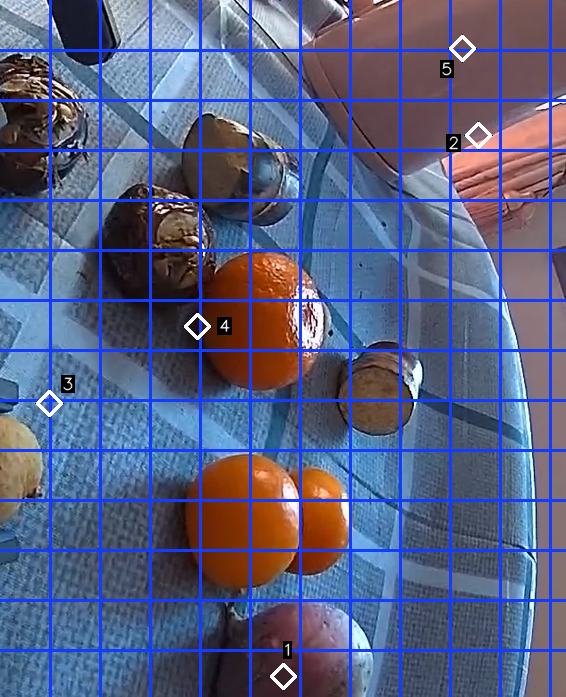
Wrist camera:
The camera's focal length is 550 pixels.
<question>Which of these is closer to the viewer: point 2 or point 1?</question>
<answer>Point 1.</answer>
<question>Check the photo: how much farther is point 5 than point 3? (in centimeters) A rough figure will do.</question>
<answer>Around 22 centimetres.</answer>
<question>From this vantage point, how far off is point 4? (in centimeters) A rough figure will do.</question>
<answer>Around 19 centimetres.</answer>
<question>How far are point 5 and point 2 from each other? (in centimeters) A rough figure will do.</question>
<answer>Around 8 centimetres.</answer>
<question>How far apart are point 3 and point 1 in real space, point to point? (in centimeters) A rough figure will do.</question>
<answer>Around 10 centimetres.</answer>
